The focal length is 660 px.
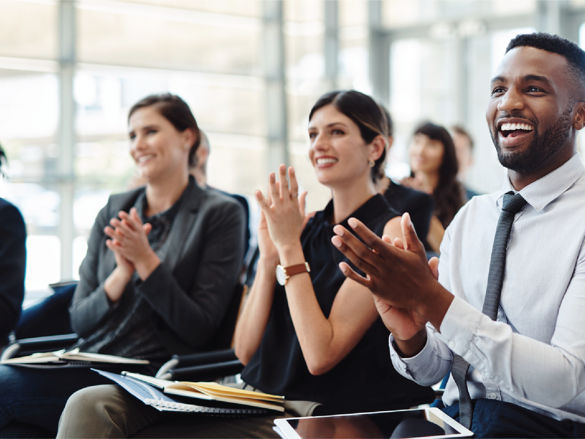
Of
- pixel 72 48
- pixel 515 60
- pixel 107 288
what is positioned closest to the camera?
pixel 515 60

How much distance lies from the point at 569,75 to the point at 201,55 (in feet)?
19.8

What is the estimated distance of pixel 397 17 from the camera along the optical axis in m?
8.00

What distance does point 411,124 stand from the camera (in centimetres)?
812

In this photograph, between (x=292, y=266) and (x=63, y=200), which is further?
(x=63, y=200)

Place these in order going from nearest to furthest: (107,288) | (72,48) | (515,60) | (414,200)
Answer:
(515,60)
(107,288)
(414,200)
(72,48)

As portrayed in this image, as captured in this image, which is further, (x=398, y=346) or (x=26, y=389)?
(x=26, y=389)

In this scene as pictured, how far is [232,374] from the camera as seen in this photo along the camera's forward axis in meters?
2.18

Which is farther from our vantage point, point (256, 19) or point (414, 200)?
point (256, 19)

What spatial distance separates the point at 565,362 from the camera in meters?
1.16

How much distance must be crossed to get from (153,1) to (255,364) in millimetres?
5583

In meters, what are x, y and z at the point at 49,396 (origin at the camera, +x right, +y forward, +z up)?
(-0.72, 1.99, -0.53)

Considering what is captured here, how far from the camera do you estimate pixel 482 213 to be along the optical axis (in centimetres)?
154

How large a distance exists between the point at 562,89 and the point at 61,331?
7.60 ft

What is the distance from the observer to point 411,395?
5.93 ft

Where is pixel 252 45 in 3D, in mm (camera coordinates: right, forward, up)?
(-435, 7330, 1915)

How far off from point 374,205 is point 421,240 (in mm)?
741

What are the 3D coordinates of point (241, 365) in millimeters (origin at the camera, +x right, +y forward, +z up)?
(-167, 2170, -477)

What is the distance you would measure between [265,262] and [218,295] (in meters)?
0.41

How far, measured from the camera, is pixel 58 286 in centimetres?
302

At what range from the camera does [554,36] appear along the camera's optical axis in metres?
1.40

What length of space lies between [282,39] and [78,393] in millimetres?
6167

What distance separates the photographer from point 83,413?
5.49 ft
